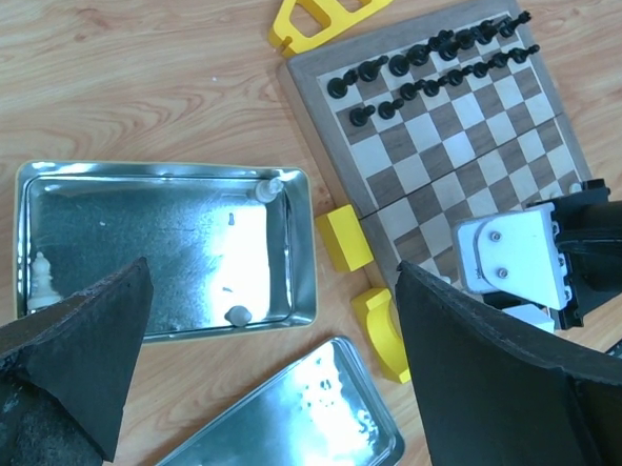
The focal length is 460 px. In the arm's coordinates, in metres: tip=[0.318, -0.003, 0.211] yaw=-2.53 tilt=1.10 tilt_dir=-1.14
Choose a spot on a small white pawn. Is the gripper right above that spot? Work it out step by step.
Small white pawn: pixel (41, 291)
Going straight down, the gripper lands at: (184, 285)
Error right in the image ≈ -0.094 m
Error up in the image ≈ -0.006 m
Image right, in the arm's axes = (cos(yaw), sin(yaw)) = (cos(-2.53), sin(-2.53)) = (-0.819, -0.574)
Image up, in the arm's axes = (-sin(yaw), cos(yaw)) = (0.574, -0.819)
Move = error right × image right + error up × image up = -0.094 × (-0.819, -0.574) + (-0.006) × (0.574, -0.819) = (0.074, 0.059) m
Goal = tip + move = (0.318, -0.003) + (0.074, 0.059) = (0.392, 0.056) m
Distance to move = √(0.074² + 0.059²) = 0.095 m
Lined up (within 0.02 m)? 0.095 ≥ 0.02, so no
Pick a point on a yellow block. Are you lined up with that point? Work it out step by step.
Yellow block: pixel (339, 226)
Going straight down, the gripper lands at: (184, 285)
Error right in the image ≈ 0.118 m
Error up in the image ≈ 0.048 m
Image right, in the arm's axes = (cos(yaw), sin(yaw)) = (cos(-2.53), sin(-2.53)) = (-0.819, -0.574)
Image up, in the arm's axes = (-sin(yaw), cos(yaw)) = (0.574, -0.819)
Move = error right × image right + error up × image up = 0.118 × (-0.819, -0.574) + 0.048 × (0.574, -0.819) = (-0.069, -0.107) m
Goal = tip + move = (0.318, -0.003) + (-0.069, -0.107) = (0.249, -0.110) m
Distance to move = √((-0.069)² + (-0.107)²) = 0.127 m
Lined up (within 0.02 m)? 0.127 ≥ 0.02, so no
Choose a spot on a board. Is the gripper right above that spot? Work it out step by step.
Board: pixel (472, 155)
Going straight down, the gripper lands at: (184, 285)
Error right in the image ≈ 0.258 m
Error up in the image ≈ 0.124 m
Image right, in the arm's axes = (cos(yaw), sin(yaw)) = (cos(-2.53), sin(-2.53)) = (-0.819, -0.574)
Image up, in the arm's axes = (-sin(yaw), cos(yaw)) = (0.574, -0.819)
Move = error right × image right + error up × image up = 0.258 × (-0.819, -0.574) + 0.124 × (0.574, -0.819) = (-0.140, -0.250) m
Goal = tip + move = (0.318, -0.003) + (-0.140, -0.250) = (0.178, -0.253) m
Distance to move = √((-0.140)² + (-0.250)²) = 0.287 m
Lined up (within 0.02 m)? 0.287 ≥ 0.02, so no
